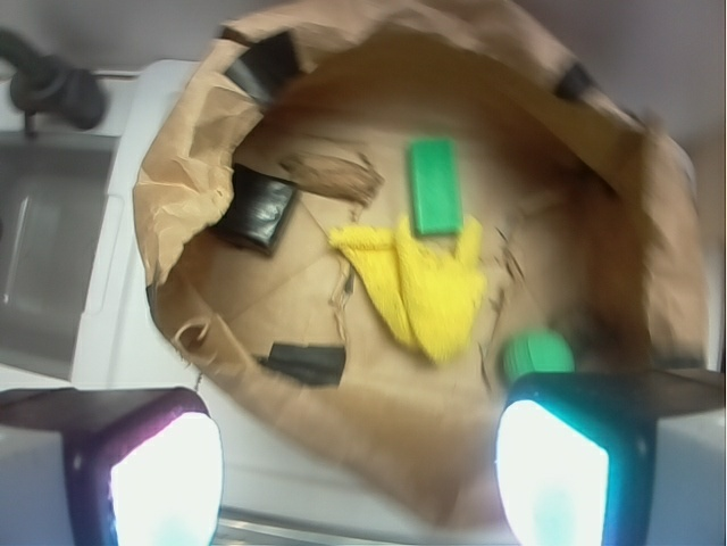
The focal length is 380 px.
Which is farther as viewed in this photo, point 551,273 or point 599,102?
point 551,273

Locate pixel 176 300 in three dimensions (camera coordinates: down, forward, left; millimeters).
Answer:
(7, 123, 56)

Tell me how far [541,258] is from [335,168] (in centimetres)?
15.0

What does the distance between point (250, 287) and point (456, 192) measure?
0.15m

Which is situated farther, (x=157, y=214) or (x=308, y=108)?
(x=308, y=108)

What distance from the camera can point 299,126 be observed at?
25.5 cm

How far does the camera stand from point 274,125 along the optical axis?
25.5 centimetres

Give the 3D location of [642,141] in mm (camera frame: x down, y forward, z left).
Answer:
(-59, 151, -129)

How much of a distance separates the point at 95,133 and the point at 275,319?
0.20 metres

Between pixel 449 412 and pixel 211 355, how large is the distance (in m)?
0.17

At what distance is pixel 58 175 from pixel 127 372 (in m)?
0.17

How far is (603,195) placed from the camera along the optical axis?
229 millimetres

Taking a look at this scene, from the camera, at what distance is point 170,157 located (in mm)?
148

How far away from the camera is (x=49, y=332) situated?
0.862 ft

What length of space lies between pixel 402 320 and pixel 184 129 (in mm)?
142

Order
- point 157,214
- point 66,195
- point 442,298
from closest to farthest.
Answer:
point 157,214
point 442,298
point 66,195

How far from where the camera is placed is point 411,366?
23.9 cm

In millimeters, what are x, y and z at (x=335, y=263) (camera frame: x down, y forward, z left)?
(-10, 245, 6)

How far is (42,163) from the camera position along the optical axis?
0.906 ft

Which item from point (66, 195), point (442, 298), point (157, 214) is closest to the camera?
point (157, 214)

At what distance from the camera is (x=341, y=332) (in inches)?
9.36

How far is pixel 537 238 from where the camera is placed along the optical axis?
0.25 m
